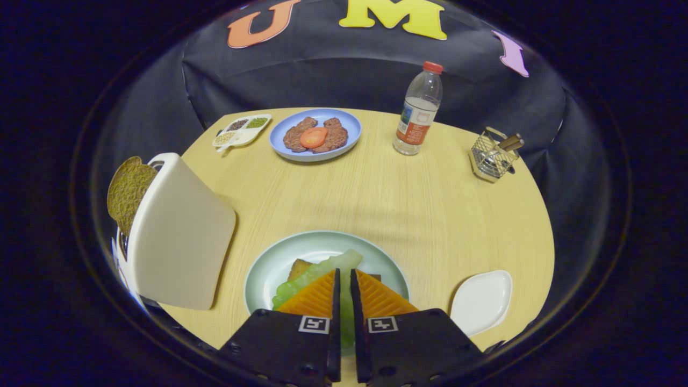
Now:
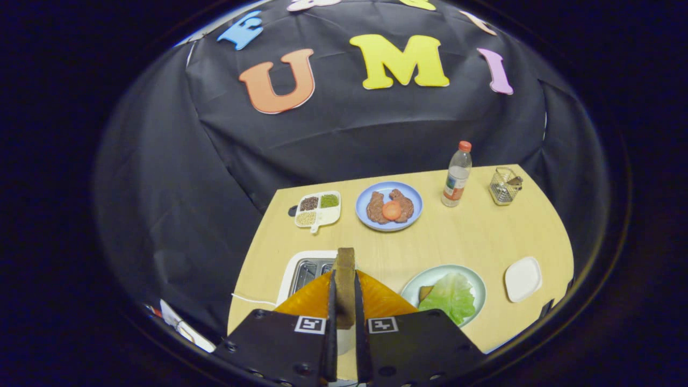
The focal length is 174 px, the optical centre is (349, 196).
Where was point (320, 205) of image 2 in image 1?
[245, 126]
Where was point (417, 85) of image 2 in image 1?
[405, 31]
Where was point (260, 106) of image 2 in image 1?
[233, 43]
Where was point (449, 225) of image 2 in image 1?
[390, 174]
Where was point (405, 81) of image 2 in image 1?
[390, 25]
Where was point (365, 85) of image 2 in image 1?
[342, 22]
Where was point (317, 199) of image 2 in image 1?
[247, 121]
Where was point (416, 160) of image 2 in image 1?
[384, 104]
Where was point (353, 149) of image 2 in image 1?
[311, 80]
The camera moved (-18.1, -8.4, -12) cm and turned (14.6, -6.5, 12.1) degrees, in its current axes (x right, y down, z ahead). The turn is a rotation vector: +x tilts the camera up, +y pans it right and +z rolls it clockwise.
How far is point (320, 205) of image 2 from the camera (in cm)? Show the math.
Match in image 1: (245, 126)
Lens distortion: too large to triangulate
Depth by eye ≈ 58.4 cm
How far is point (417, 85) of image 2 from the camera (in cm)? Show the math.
Match in image 1: (405, 31)
Lens distortion: too large to triangulate
Depth by eye ≈ 51.1 cm
